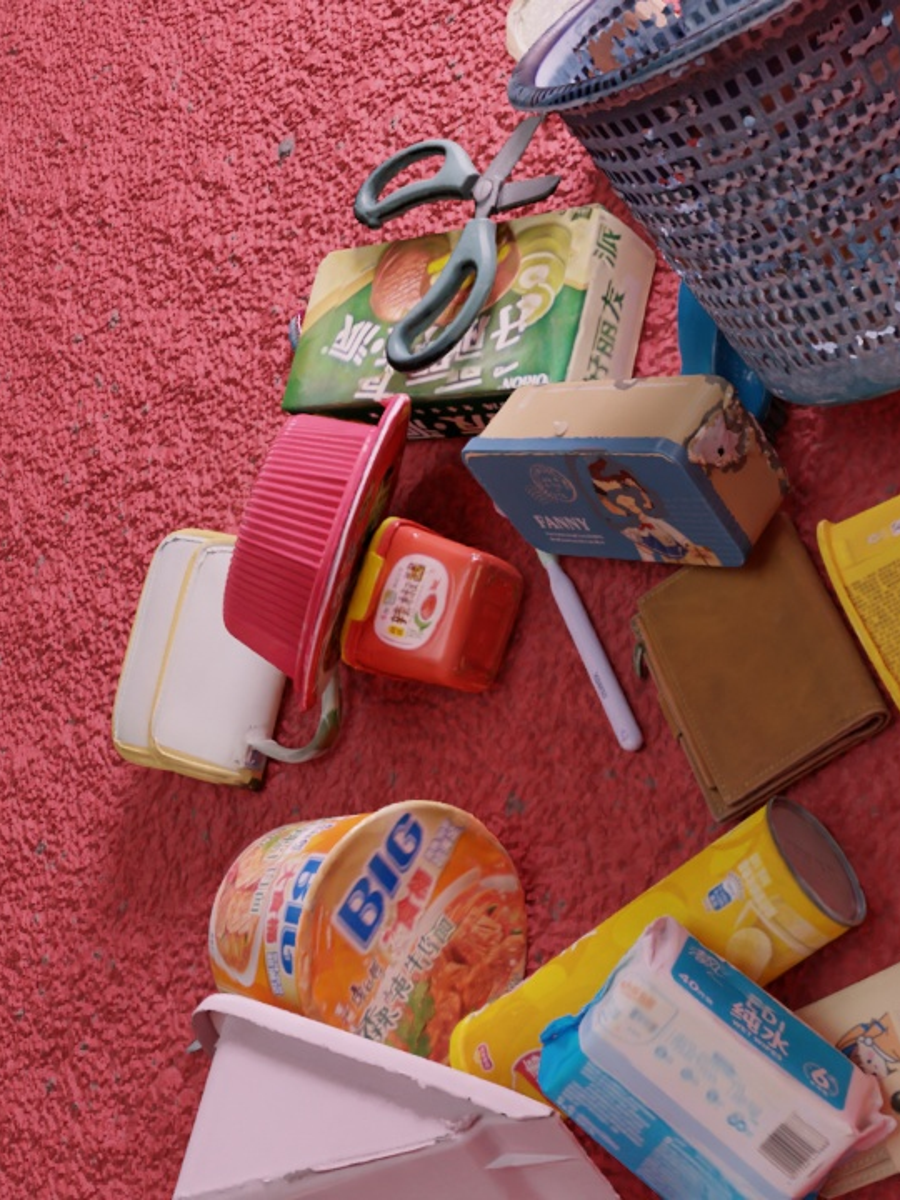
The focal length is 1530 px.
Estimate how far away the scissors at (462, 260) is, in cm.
92.2
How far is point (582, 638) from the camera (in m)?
0.849
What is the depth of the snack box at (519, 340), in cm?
93.9
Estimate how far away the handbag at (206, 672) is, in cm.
99.9
